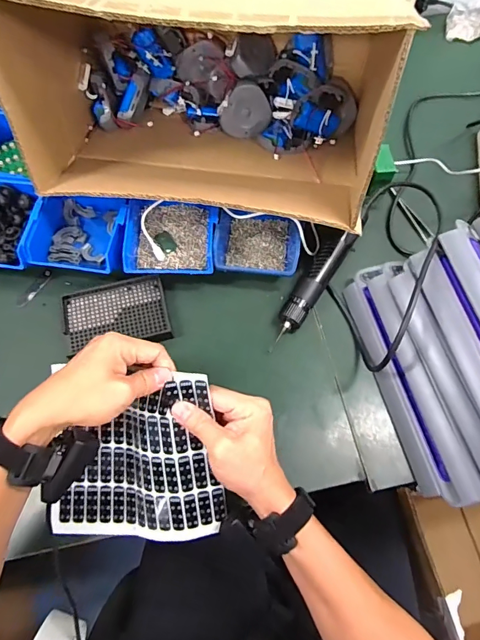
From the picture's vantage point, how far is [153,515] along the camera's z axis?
449 mm

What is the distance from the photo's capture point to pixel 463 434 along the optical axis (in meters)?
0.452

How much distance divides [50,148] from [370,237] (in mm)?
458

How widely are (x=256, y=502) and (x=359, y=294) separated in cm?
29.8

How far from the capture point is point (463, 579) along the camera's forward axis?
1.114 meters

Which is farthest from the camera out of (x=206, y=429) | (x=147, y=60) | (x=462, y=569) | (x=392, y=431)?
(x=462, y=569)

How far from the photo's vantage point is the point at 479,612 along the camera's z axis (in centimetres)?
107.8

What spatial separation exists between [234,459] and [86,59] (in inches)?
23.23

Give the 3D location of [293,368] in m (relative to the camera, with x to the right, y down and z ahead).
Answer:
(0.068, 0.062, 0.529)

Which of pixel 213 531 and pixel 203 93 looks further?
pixel 203 93

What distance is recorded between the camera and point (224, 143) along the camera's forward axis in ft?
2.086

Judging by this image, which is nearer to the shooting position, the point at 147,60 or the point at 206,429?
the point at 206,429

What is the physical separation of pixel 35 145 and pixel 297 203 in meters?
0.334

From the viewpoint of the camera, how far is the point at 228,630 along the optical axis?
507 millimetres

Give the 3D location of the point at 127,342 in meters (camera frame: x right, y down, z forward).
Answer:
(-0.108, 0.022, 0.401)

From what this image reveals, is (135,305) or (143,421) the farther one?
(135,305)

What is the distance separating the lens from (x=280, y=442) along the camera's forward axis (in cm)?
49.6

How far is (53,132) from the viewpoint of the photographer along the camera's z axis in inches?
21.69

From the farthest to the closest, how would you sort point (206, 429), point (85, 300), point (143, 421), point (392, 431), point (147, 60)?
point (147, 60), point (85, 300), point (392, 431), point (143, 421), point (206, 429)

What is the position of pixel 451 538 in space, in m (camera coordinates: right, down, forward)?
(0.587, 0.609, 1.158)

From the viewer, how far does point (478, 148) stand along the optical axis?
0.675 metres

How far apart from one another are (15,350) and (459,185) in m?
0.691

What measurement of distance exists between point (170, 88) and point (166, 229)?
0.218 m
